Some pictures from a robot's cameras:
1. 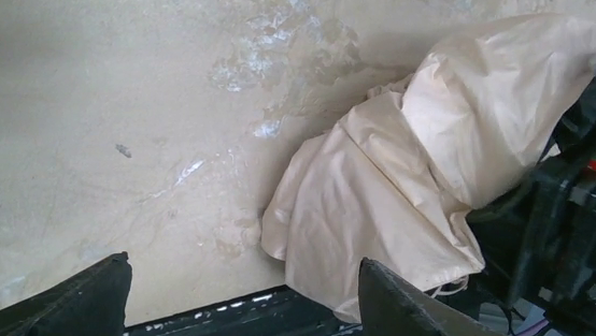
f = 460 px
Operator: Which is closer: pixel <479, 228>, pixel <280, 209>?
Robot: pixel <479, 228>
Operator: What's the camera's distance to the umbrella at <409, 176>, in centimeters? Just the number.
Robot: 31.2
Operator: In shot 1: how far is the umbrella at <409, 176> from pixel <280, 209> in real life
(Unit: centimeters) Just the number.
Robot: 10.2
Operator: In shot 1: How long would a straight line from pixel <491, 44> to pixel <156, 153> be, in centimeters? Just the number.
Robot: 22.7
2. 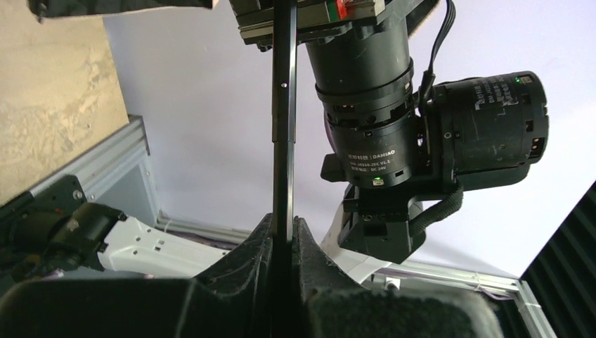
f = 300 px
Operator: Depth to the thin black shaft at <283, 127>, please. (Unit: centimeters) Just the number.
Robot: 10.5
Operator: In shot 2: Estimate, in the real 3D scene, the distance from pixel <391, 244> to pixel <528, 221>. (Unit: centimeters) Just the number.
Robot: 57.4
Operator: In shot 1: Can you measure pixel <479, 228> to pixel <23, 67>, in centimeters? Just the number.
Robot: 30.1
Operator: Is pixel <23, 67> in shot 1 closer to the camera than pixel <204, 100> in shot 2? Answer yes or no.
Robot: yes
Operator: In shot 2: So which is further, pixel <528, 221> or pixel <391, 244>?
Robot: pixel <528, 221>
